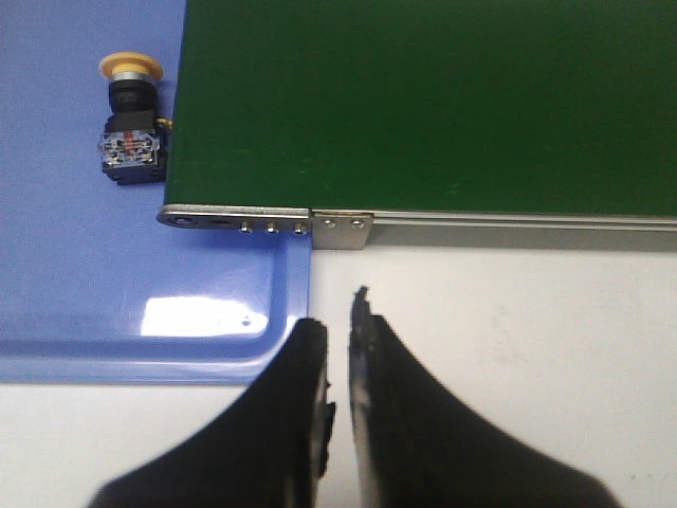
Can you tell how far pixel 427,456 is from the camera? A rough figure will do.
I'd say 6 centimetres.
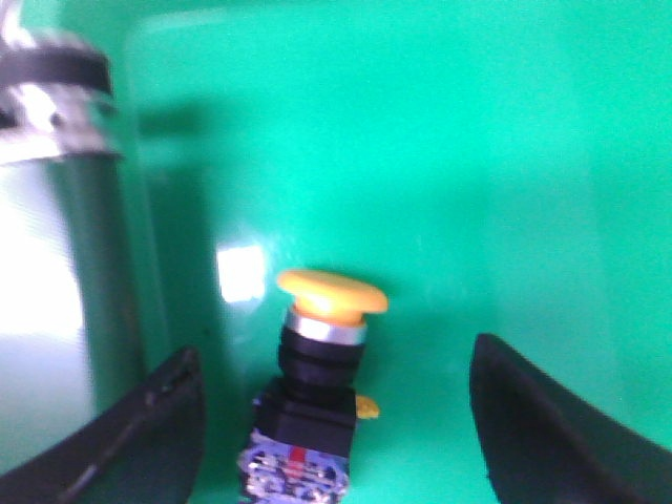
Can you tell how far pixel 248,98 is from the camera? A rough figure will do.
I'd say 20 centimetres.
